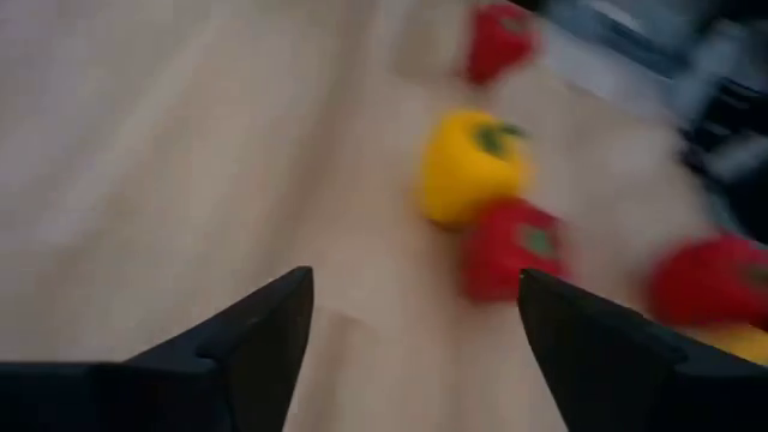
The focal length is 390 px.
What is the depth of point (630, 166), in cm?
46.5
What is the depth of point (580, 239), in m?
0.366
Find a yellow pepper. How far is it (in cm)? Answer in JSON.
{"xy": [475, 167], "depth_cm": 24.9}
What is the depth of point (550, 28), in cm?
53.3
